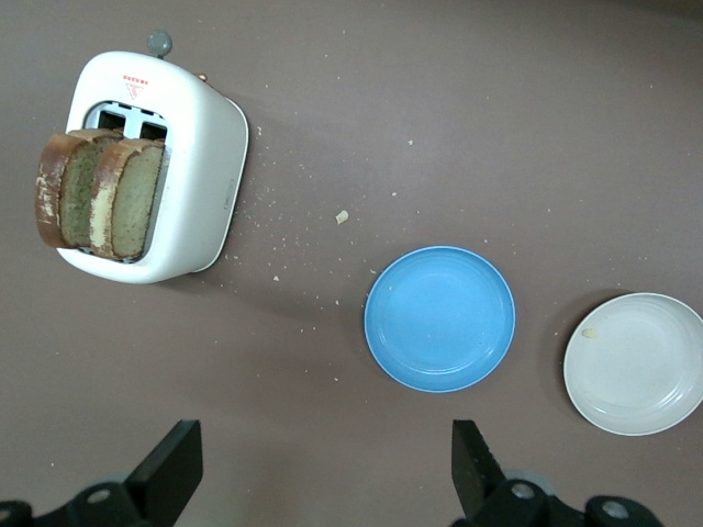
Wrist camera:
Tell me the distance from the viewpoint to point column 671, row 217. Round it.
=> 56 cm
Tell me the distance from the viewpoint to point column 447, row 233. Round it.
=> 57 cm
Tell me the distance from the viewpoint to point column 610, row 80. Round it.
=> 54 cm
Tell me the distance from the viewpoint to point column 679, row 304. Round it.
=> 56 cm
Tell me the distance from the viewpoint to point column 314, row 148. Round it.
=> 56 cm
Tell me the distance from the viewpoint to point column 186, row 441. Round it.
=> 14 cm
